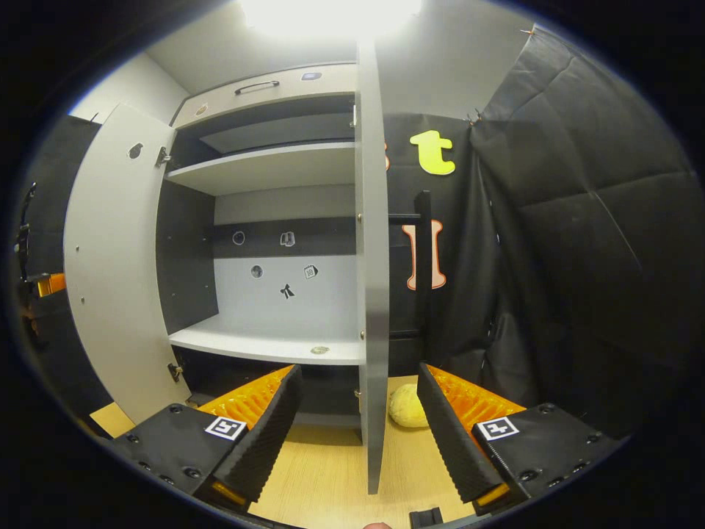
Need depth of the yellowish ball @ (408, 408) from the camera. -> roughly 15.1 centimeters
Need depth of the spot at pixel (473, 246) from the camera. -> roughly 25.7 centimeters
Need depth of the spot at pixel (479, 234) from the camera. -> roughly 25.3 centimeters
